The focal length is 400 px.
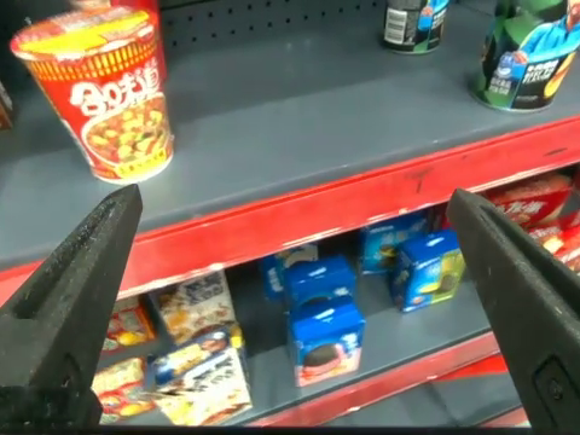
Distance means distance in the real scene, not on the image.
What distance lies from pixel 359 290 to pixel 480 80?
1.352 feet

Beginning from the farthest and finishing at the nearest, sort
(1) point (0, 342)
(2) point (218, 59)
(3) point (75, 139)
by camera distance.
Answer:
(2) point (218, 59)
(3) point (75, 139)
(1) point (0, 342)

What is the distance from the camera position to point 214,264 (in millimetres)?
284

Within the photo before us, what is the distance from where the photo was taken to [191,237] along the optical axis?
0.270m

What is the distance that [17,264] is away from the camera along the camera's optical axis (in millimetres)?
244

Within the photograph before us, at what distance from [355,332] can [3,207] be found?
1.403 feet

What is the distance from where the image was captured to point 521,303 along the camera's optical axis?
9.2 cm

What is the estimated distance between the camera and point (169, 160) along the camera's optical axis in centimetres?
31.1

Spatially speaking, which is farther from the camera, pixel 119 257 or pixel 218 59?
pixel 218 59

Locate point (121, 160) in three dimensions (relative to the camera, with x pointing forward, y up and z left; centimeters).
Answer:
(28.1, 4.1, 12.2)

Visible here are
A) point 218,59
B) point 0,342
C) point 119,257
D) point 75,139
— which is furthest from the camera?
point 218,59

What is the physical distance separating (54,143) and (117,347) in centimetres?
39.9

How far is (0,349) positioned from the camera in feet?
0.215

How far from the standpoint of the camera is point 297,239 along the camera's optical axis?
301 mm

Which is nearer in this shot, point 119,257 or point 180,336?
point 119,257

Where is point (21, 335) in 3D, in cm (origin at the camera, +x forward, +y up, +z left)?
(6.8, -2.1, 4.9)

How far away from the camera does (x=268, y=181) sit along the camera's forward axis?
294mm

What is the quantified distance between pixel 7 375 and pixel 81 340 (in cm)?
1.9

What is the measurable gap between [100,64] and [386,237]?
536 millimetres

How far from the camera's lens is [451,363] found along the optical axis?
669 millimetres

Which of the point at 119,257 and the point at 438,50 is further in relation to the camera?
the point at 438,50

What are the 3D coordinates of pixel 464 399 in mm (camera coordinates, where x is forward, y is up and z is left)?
(835, -374, -357)

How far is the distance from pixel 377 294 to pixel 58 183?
0.539 meters
